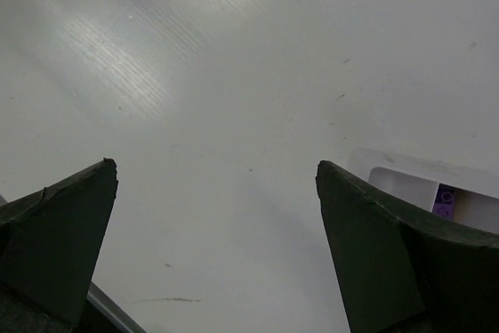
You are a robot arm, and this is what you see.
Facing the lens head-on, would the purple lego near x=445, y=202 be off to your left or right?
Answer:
left
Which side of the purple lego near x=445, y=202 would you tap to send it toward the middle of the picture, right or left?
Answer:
right
